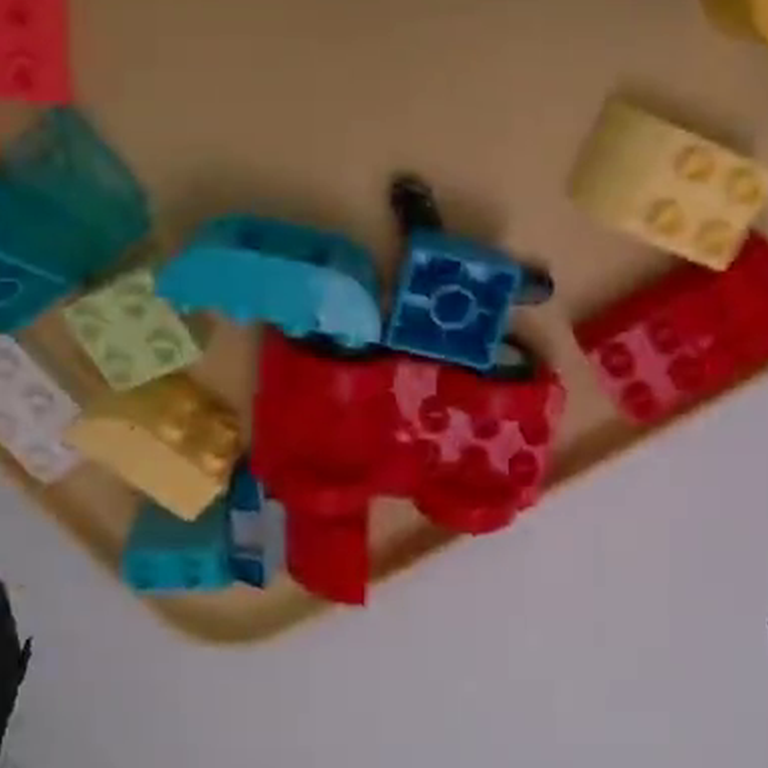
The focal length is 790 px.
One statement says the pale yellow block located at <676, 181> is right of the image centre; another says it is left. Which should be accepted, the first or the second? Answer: the first
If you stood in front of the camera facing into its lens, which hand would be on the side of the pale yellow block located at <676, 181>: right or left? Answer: left
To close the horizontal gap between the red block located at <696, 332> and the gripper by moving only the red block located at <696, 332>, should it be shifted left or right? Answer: left
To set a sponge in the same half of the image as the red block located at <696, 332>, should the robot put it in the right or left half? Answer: right
